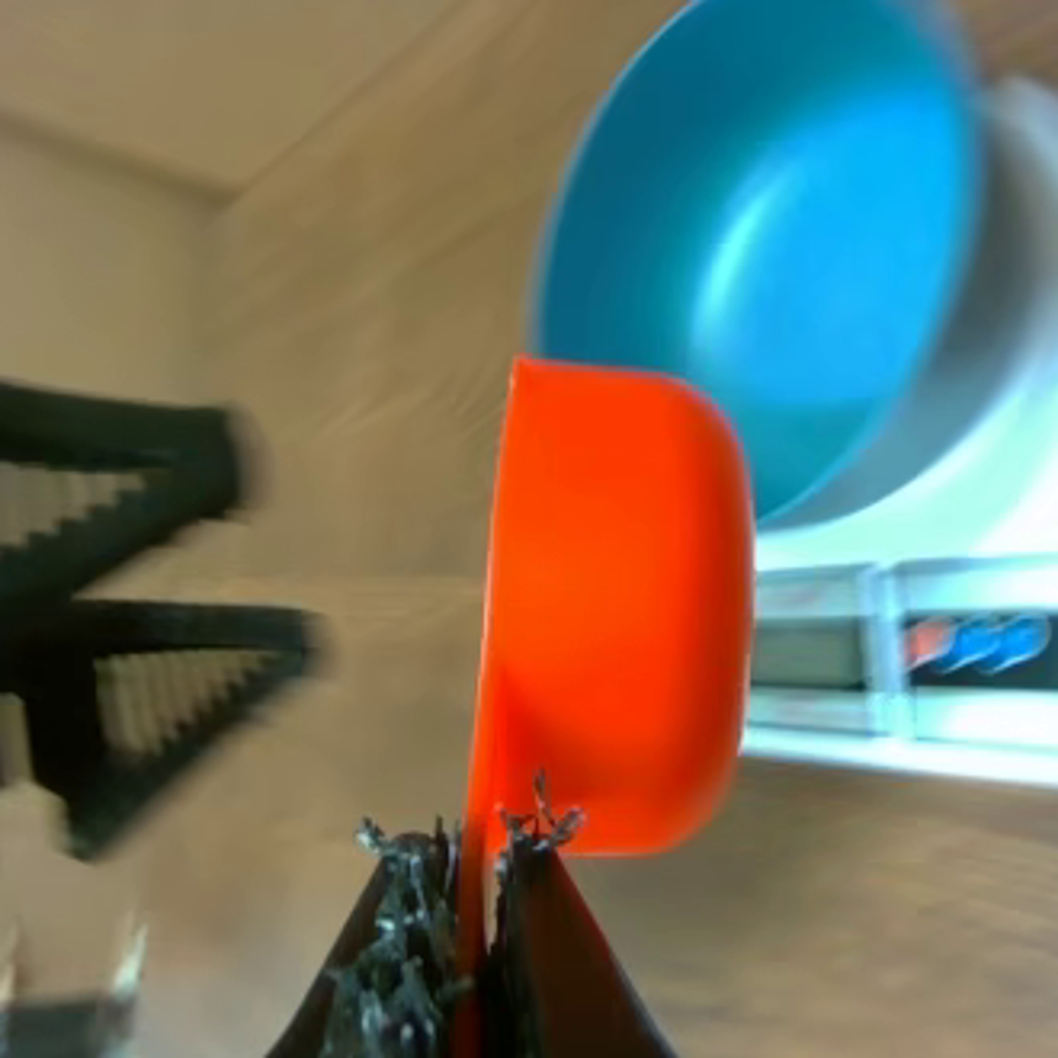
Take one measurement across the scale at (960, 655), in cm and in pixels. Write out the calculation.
True span ≈ 20.5 cm
Edges: (953, 775), (1006, 81)
Apparent span = √((1006 − 953)² + (775 − 81)²) = 696 px
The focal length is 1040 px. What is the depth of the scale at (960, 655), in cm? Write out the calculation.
Distance = focal length × true span / apparent span = 1040 × 20.5 / 696 = 30.6 cm
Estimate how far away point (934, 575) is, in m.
0.314
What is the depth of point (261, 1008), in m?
0.706
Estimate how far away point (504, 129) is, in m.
0.599
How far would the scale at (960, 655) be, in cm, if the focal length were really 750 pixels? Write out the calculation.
Distance = focal length × true span / apparent span = 750 × 20.5 / 696 = 22.1 cm
